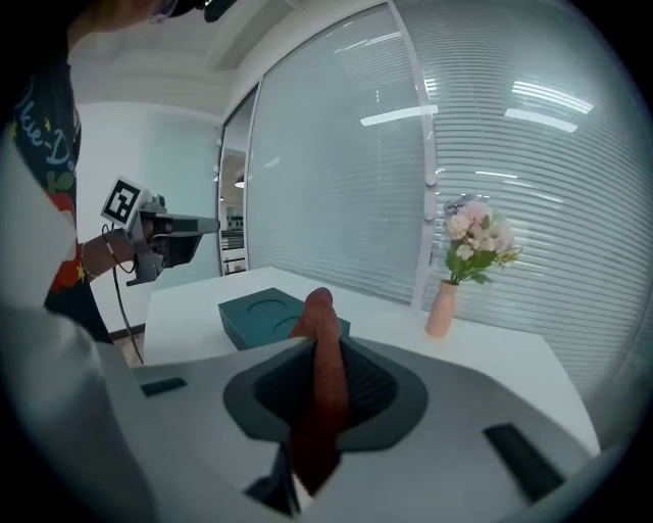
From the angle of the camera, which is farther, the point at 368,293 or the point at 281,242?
the point at 281,242

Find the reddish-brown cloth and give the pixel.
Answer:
(317, 306)

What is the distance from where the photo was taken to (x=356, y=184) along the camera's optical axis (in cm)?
51.9

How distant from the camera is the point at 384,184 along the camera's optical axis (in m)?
0.460

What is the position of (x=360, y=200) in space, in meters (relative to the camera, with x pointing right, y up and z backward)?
(0.115, 0.206, -0.522)

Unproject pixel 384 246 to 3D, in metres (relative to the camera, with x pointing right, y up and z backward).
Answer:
(0.187, 0.040, -0.496)

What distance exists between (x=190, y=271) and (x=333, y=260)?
1.852 meters

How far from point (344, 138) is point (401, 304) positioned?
2.131 ft

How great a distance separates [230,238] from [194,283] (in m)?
1.825

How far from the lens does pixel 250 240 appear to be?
42.40 inches

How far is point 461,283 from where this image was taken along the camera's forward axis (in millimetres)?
357

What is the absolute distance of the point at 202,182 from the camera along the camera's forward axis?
1404 mm

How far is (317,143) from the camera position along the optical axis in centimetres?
58.9

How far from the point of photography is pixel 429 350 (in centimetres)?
25.7

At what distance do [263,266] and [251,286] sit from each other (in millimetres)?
439

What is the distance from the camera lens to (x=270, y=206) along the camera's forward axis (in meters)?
0.859

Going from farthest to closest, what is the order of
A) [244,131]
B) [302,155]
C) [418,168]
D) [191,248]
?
[244,131] > [302,155] > [418,168] > [191,248]

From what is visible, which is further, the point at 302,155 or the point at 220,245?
the point at 220,245
